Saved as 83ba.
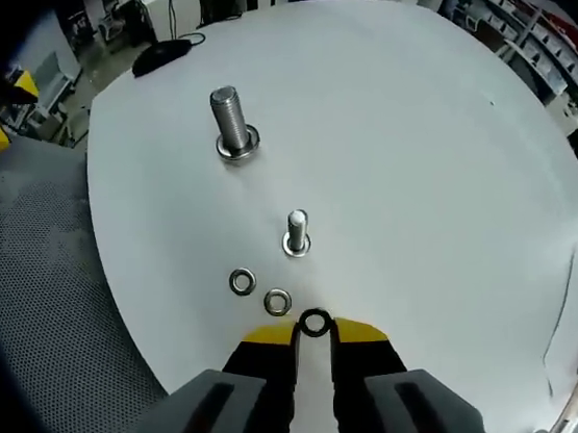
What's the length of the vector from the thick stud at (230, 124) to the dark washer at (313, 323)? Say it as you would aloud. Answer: fifteen centimetres
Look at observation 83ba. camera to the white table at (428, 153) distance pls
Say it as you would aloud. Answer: eighteen centimetres
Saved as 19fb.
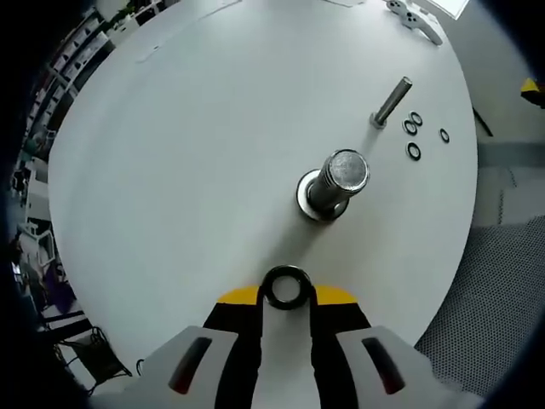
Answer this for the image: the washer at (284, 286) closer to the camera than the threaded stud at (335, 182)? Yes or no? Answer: no
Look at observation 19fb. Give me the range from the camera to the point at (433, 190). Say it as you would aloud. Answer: thirteen centimetres
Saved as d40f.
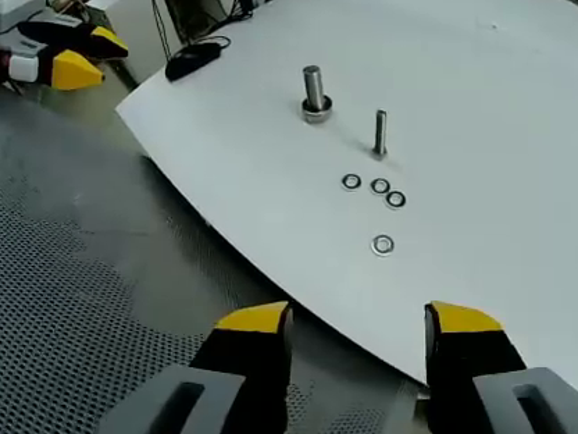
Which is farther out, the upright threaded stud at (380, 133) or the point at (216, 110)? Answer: the point at (216, 110)
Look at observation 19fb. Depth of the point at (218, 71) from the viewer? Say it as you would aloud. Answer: fifteen centimetres
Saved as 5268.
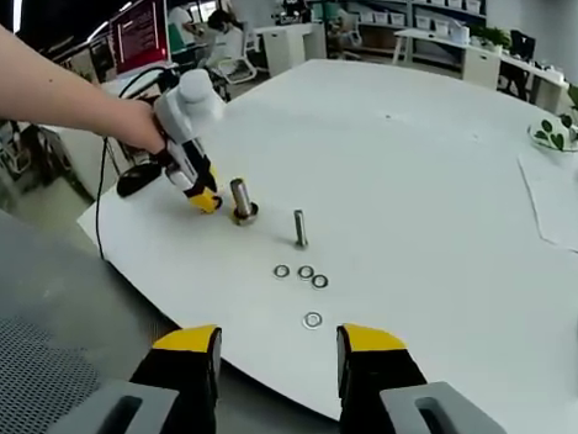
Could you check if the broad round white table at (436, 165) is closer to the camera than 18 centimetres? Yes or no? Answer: no
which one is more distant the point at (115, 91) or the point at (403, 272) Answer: the point at (115, 91)
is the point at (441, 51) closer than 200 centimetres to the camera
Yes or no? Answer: no
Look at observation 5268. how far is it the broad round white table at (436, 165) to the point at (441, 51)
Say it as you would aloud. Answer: five hundred two centimetres
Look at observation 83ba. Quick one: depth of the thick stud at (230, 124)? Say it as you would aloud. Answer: fourteen centimetres
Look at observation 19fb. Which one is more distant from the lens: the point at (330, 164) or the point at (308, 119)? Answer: the point at (308, 119)
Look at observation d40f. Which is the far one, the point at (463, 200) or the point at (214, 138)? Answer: the point at (214, 138)
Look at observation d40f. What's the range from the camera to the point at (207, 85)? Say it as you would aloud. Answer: forty-two centimetres
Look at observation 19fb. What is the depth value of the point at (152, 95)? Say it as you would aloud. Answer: fifteen centimetres
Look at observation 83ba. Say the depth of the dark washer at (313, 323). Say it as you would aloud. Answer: thirteen centimetres
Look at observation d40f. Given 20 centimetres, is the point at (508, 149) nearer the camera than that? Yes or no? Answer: no
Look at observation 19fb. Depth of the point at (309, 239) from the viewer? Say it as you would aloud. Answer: thirteen centimetres
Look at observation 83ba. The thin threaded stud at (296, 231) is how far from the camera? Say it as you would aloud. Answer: eleven centimetres
